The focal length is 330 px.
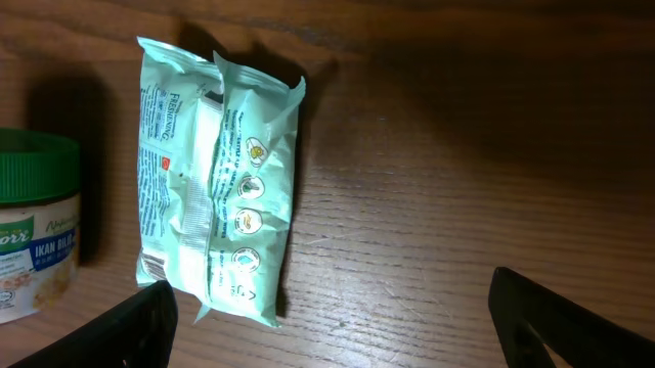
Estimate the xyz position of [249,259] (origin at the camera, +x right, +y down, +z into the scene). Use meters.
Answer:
(-0.034, 0.035, 0.151)

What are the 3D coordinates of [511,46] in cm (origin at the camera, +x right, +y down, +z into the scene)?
(7.4, -5.4, 13.1)

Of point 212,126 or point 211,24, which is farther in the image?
point 211,24

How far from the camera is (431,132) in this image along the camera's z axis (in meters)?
0.14

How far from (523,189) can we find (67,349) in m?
0.15

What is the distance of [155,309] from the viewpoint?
0.282 feet

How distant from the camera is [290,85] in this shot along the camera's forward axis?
154 millimetres

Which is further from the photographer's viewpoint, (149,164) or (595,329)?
(149,164)

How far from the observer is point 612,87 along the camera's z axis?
0.13 metres

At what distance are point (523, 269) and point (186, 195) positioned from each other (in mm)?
150

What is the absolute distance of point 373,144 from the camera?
0.492 feet

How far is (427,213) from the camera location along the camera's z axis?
0.15 m

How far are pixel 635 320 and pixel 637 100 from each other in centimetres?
9.0

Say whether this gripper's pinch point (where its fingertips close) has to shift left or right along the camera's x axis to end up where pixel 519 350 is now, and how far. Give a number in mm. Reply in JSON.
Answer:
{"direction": "right", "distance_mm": 49}

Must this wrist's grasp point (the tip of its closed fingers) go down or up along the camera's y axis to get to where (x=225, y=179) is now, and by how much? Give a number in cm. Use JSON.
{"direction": "up", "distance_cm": 3.6}

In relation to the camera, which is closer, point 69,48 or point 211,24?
point 211,24

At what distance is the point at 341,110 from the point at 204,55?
7.3 centimetres

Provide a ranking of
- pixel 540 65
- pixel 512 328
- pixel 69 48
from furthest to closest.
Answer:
pixel 69 48 → pixel 540 65 → pixel 512 328

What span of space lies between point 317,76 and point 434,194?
75 mm

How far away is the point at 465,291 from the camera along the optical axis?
15.1 centimetres

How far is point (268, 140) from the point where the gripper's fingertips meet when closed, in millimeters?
71

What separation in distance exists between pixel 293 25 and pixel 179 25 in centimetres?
5.9

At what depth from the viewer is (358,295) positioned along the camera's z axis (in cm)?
16.4

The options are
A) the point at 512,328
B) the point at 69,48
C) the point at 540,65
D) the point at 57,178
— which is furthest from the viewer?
the point at 69,48

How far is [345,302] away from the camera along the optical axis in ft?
0.55

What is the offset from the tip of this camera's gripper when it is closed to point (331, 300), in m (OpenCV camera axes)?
(0.004, 0.025, 0.073)

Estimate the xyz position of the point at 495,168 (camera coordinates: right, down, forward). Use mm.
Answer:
(72, -6, 140)
